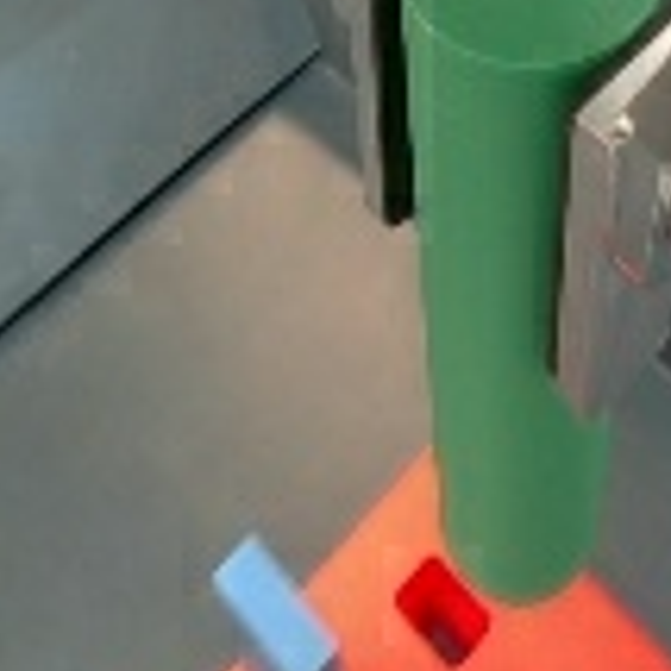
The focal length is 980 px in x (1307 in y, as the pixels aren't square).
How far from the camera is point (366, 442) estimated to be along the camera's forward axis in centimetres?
48.8

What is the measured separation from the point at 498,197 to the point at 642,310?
2.4cm

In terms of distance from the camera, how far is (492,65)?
0.381 feet

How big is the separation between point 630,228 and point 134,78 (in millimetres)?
495

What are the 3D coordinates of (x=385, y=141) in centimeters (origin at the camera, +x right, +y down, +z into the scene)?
(0.8, -2.2, 15.3)

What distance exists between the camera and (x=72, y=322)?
0.543 metres

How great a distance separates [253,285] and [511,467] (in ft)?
1.281

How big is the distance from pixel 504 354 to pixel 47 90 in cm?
45.9

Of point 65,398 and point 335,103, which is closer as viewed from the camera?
point 65,398

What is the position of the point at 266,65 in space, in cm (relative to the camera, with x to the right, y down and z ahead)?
(-3.9, -12.0, 60.8)

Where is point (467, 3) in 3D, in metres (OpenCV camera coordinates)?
(0.016, -0.030, 0.121)

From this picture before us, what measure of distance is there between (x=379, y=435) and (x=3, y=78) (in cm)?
24.6

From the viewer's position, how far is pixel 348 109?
1.976ft

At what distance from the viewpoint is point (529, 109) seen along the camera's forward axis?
118 millimetres

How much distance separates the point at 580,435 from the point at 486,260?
0.119 feet

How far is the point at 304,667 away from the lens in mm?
274

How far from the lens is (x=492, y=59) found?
11.6 cm

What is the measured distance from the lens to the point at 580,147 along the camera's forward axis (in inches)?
4.37

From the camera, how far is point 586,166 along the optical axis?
112mm
